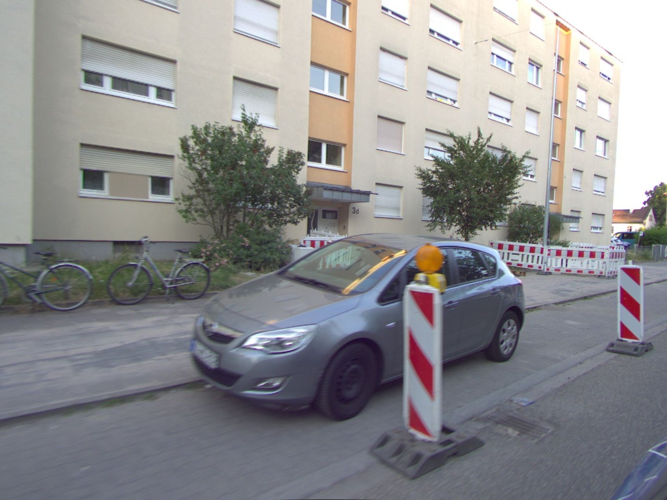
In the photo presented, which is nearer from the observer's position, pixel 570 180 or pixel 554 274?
pixel 554 274

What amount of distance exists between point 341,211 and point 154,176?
7.31m

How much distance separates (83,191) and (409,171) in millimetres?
12750

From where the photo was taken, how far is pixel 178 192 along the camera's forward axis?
12.5m

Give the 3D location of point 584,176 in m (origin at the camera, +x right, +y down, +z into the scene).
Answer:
(17.76, -4.98, 29.43)

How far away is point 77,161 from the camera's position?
1096 cm

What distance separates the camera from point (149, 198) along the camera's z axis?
12.1 m

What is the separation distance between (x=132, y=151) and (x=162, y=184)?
4.46 ft

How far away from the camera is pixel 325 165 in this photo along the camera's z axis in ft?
53.7

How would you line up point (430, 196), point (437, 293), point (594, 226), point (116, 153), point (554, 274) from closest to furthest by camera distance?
1. point (437, 293)
2. point (116, 153)
3. point (554, 274)
4. point (430, 196)
5. point (594, 226)

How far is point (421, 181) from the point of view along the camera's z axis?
1905cm

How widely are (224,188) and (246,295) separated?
26.5 feet

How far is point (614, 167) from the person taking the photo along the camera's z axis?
32.1 m

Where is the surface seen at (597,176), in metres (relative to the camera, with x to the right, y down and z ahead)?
(19.37, -5.22, 30.53)

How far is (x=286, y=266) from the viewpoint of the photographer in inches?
188

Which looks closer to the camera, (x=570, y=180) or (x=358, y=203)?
(x=358, y=203)

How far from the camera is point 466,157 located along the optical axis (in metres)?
15.9

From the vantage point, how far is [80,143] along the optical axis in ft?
36.3

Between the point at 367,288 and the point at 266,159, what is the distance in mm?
9206

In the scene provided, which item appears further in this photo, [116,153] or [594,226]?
[594,226]

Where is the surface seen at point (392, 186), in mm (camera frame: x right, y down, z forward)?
(2568, -2668, 18173)

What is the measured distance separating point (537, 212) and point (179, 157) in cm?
1927

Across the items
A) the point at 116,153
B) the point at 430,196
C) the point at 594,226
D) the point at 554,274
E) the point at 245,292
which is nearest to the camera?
the point at 245,292
